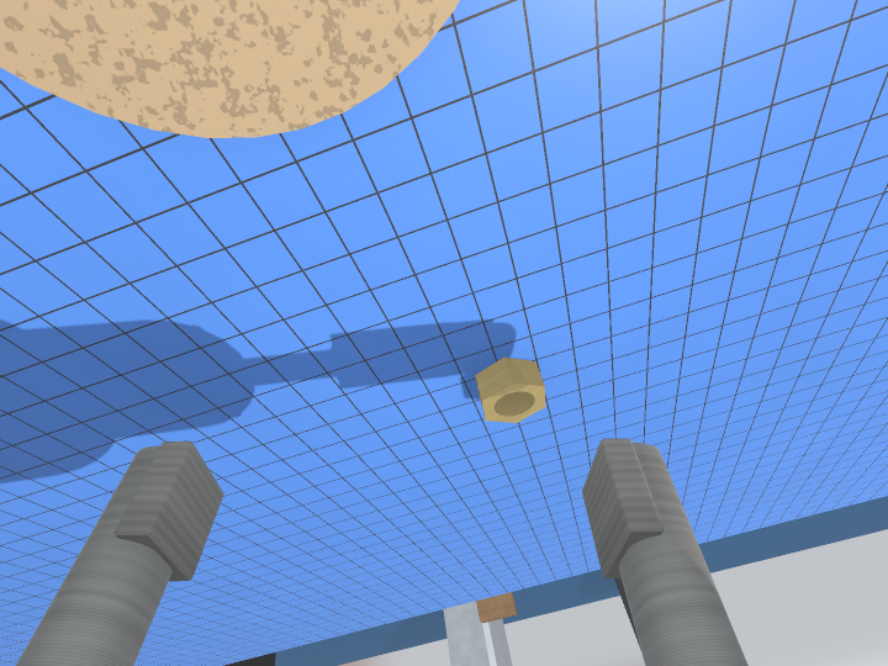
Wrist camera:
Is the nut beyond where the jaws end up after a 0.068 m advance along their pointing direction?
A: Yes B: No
B
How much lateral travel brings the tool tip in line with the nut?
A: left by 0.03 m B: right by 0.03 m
B
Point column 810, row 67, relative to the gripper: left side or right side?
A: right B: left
A
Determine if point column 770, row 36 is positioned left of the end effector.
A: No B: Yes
A
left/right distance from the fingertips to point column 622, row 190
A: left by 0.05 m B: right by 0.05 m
B
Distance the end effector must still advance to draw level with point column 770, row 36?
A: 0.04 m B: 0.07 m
A
